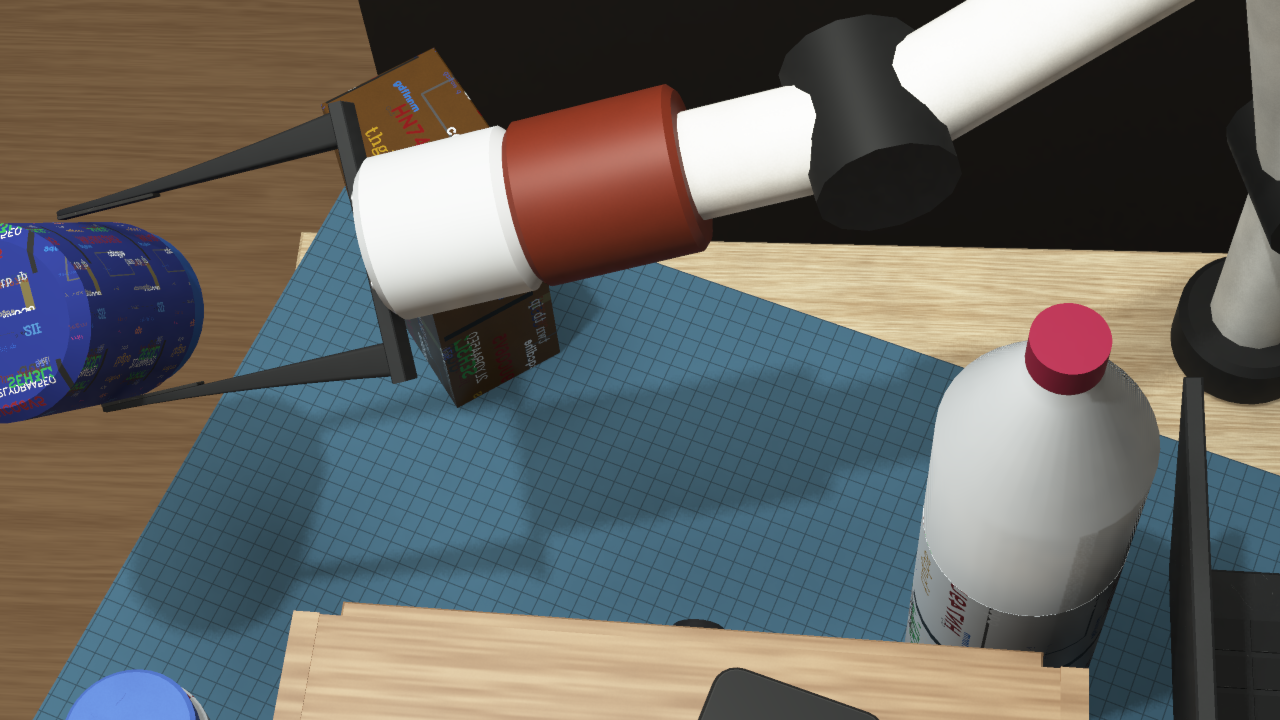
What's the range from the camera to the spot at 1271,578, in millimetres?
=> approximately 1072 mm
What's the range from the camera to the jar at 90,315, in millimetres?
=> approximately 839 mm
What's the range from the camera to the spot at 933,386, in millimetres?
=> approximately 1147 mm
What's the range from the camera to the bottle at 1033,494, in millimetres?
=> approximately 840 mm
What's the range from the camera to the spot at 1002,270, in millimetres?
=> approximately 1179 mm
What's the range from the camera to the spot at 381,201, in millimetres?
=> approximately 846 mm
Tell me the distance from the viewpoint to the spot at 356,337. Answer in millimetres.
=> approximately 1179 mm
